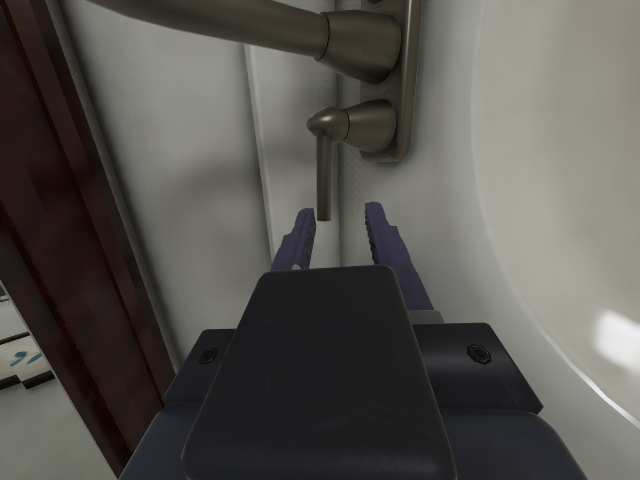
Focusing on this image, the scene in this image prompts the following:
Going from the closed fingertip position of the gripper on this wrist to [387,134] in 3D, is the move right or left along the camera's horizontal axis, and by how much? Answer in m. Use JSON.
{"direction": "right", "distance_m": 0.041}

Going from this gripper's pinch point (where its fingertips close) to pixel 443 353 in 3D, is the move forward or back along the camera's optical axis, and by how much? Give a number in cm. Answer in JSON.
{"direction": "back", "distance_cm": 11.4}

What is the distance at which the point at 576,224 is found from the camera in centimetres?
17.0

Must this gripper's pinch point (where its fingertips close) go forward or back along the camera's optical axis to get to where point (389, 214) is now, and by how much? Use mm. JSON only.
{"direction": "forward", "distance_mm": 68}

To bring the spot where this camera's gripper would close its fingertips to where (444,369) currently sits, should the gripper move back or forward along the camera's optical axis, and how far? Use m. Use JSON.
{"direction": "back", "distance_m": 0.117}

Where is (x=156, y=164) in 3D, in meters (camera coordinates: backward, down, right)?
(-0.212, -0.071, -0.154)

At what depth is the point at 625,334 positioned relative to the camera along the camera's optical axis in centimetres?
14.3

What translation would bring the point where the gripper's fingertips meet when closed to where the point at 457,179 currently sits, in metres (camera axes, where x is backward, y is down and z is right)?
(-0.003, -0.027, 0.089)

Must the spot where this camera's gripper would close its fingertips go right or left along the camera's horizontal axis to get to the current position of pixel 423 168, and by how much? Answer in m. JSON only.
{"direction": "right", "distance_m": 0.073}

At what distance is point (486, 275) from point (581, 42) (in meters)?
0.176

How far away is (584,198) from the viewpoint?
0.563 feet

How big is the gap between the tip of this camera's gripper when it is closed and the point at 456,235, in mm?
96

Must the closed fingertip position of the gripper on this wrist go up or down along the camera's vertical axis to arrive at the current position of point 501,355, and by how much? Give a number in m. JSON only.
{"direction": "down", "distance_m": 0.044}

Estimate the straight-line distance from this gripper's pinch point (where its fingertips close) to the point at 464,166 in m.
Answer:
0.098

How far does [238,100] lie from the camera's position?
0.233 metres

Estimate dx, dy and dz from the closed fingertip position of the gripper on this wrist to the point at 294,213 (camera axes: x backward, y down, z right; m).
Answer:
(-0.108, -0.014, -0.046)

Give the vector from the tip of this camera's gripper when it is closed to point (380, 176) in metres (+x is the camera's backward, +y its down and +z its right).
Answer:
(-0.068, -0.048, 0.048)

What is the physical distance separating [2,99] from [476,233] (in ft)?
1.074

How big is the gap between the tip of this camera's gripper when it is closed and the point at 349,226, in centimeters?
13.5
